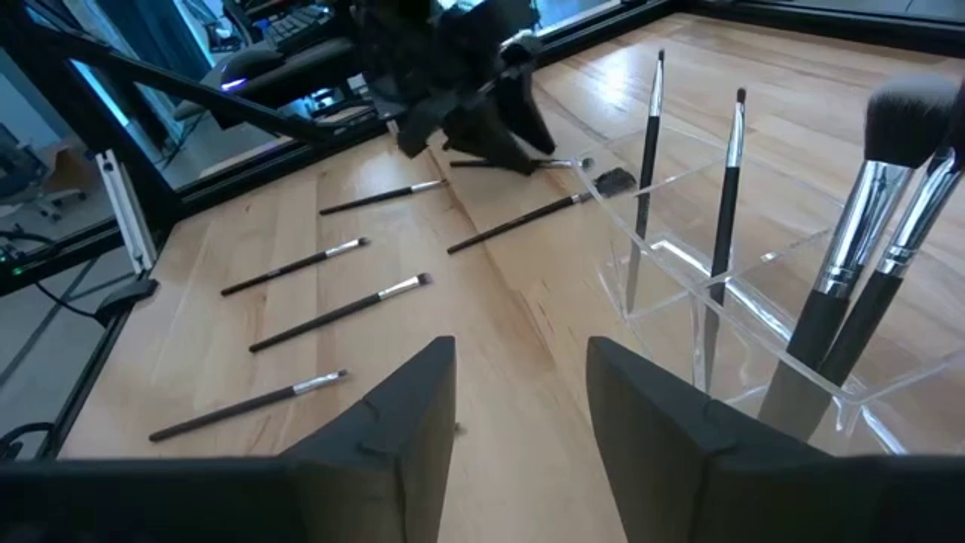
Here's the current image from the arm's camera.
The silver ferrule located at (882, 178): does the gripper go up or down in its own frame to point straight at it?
up
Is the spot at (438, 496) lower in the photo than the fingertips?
yes
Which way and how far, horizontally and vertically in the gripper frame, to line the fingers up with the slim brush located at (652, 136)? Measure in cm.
right: 8.4, then up: 3.3
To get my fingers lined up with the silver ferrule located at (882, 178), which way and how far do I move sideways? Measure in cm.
right: 12.2
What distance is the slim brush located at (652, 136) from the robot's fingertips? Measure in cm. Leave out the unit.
20.2
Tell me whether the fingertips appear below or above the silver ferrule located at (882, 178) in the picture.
below
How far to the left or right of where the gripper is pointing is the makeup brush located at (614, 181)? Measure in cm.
right: 9.6
